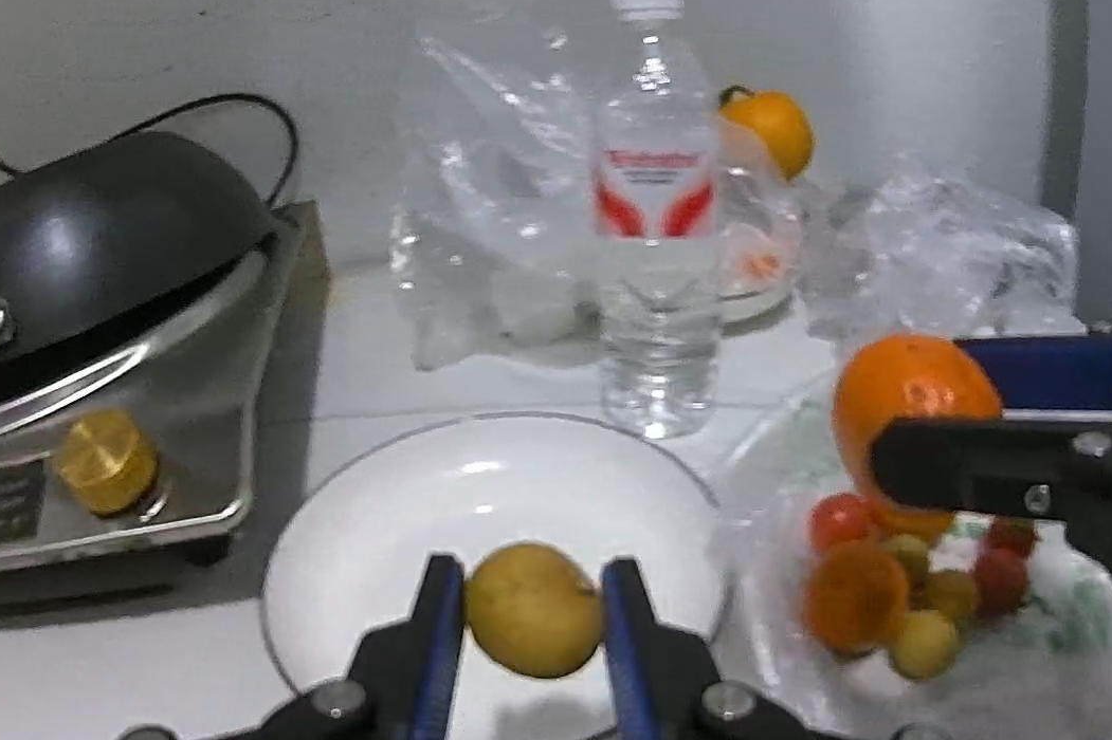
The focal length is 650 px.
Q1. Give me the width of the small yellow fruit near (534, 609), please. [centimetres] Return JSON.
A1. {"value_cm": 2.6}

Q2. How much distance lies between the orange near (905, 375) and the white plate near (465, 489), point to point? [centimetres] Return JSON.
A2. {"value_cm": 20.9}

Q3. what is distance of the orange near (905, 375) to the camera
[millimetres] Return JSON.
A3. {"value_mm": 119}

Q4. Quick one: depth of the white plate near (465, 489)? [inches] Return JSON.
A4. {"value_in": 11.6}

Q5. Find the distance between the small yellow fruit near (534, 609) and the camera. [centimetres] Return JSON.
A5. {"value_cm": 10.8}

